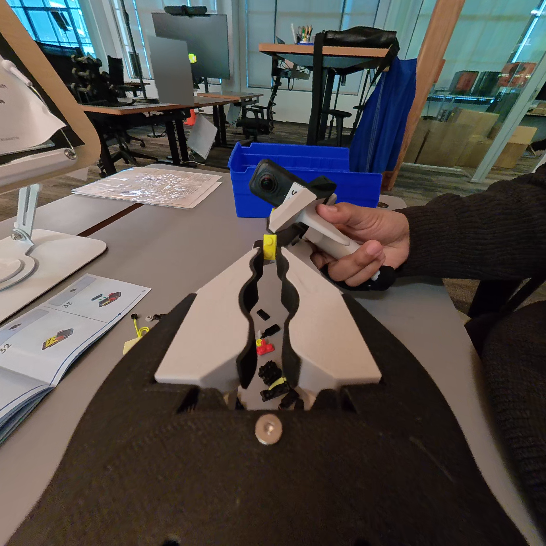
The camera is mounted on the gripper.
Input: Of the two, the open instruction booklet seen at (59, 325) and the grey table seen at (165, 245), which is closest to the camera?
Output: The open instruction booklet.
Input: does the yellow two-stud brick seen at (269, 246) sit further than 7.4 cm away from the lens
Write 1 for yes and 0 for no.
Output: 1
Input: I want the one farther from the camera, the spot at pixel (213, 55) or the spot at pixel (497, 393).
Output: The spot at pixel (213, 55).
